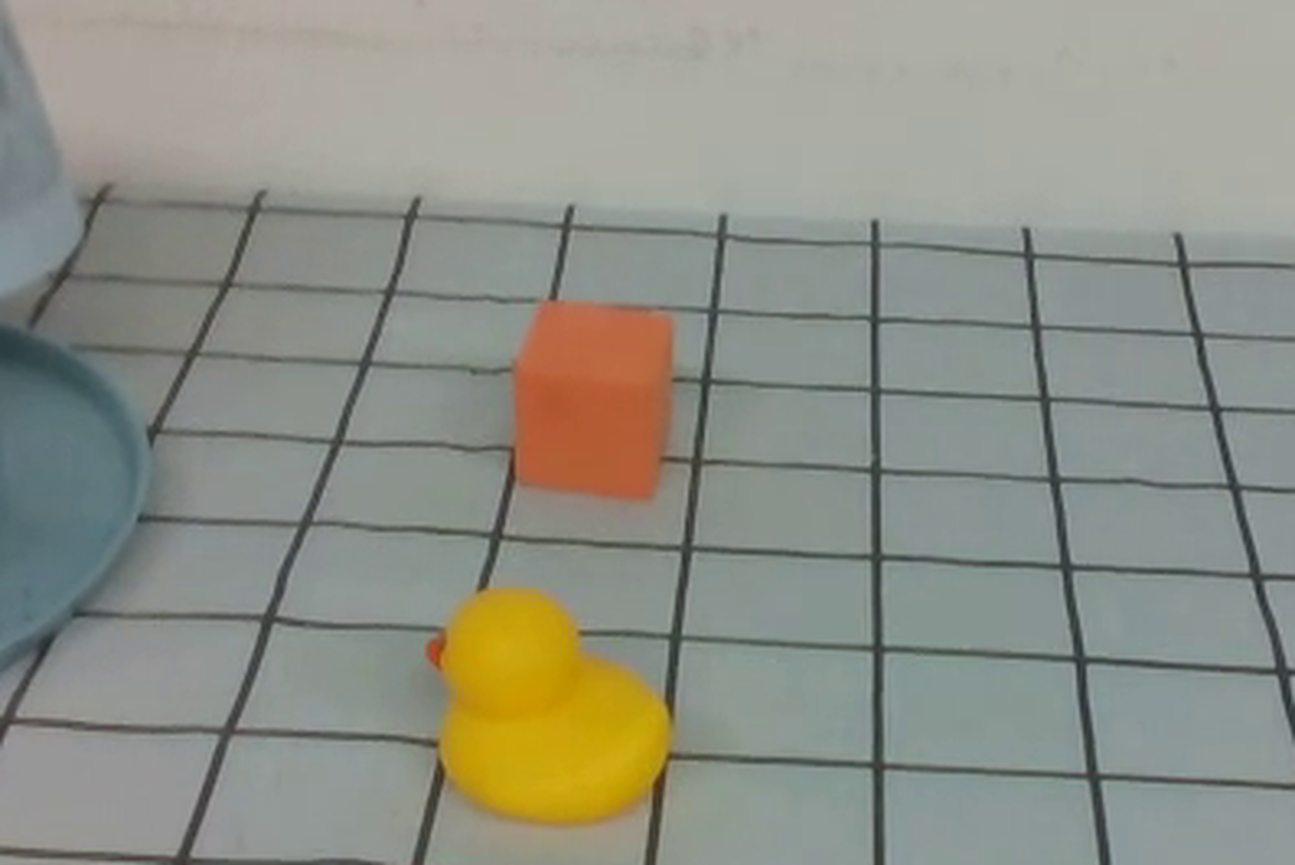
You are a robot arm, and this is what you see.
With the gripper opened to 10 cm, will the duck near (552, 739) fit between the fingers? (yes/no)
yes
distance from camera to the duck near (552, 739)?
Somewhere near 39 cm.
